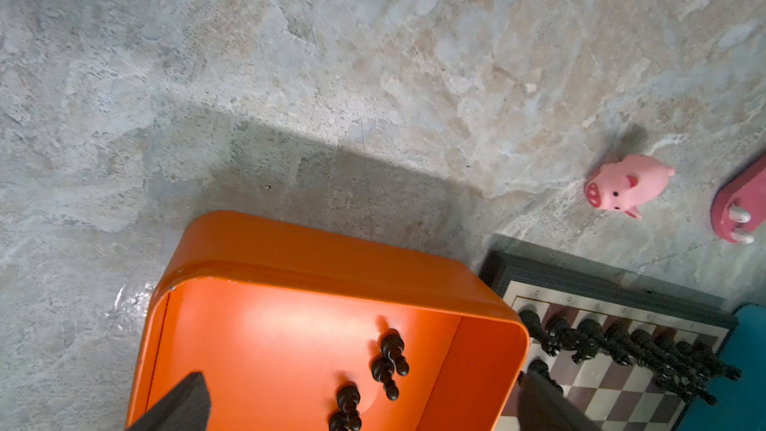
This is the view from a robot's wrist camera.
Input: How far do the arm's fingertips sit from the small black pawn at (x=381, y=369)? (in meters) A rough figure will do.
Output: 0.14 meters
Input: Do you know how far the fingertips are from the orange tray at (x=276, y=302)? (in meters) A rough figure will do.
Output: 0.11 meters
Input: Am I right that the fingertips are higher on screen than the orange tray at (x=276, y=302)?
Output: no
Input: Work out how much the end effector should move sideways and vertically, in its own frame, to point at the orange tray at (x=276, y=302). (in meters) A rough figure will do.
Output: left by 0.05 meters, then down by 0.05 meters
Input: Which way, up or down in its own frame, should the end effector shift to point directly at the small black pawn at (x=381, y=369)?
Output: down
